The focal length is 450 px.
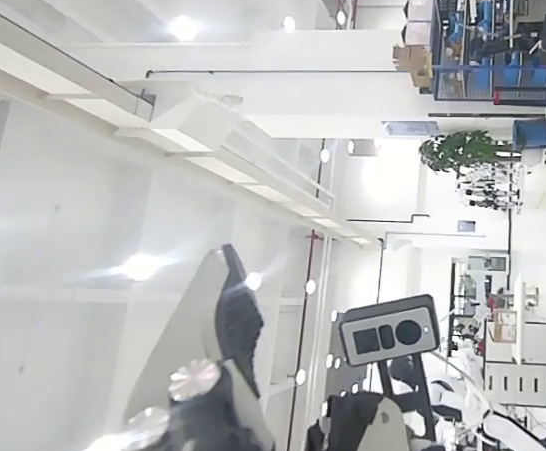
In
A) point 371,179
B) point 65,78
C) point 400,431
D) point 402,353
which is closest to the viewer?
point 400,431

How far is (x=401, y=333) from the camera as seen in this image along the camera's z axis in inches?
11.43

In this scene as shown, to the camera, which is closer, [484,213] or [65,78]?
[65,78]

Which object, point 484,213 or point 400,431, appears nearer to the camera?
point 400,431

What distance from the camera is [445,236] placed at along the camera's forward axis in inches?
257.74

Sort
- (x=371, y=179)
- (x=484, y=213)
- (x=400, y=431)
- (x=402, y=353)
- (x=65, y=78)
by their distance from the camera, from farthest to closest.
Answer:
1. (x=371, y=179)
2. (x=484, y=213)
3. (x=65, y=78)
4. (x=402, y=353)
5. (x=400, y=431)

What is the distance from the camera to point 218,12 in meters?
6.38

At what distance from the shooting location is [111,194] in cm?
592.0

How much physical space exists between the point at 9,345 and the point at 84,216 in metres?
1.33

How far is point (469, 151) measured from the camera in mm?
5402

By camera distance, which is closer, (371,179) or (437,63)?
(437,63)

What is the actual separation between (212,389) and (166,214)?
6.41 meters

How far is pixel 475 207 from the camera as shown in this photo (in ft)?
20.38

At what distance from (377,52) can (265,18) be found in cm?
208.7

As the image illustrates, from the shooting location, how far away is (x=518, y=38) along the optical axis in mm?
3638

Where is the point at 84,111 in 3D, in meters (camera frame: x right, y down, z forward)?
(-1.771, -1.200, 5.756)

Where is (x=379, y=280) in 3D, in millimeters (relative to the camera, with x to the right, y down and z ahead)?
(1746, 926, 7397)

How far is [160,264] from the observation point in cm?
623.5

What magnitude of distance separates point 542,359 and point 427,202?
12.330ft

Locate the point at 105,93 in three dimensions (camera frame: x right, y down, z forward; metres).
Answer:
(-1.529, -1.351, 5.517)

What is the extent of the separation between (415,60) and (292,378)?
5.42 metres

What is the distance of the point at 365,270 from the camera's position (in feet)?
25.11

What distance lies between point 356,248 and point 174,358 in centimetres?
783.0
